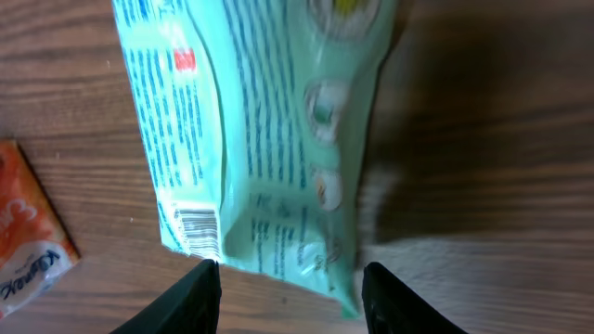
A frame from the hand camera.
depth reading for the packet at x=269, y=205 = 91 mm
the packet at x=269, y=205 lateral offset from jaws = left by 7 mm
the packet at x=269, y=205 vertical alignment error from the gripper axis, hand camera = up by 22 mm
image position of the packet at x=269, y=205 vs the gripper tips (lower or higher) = higher
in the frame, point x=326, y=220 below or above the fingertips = above
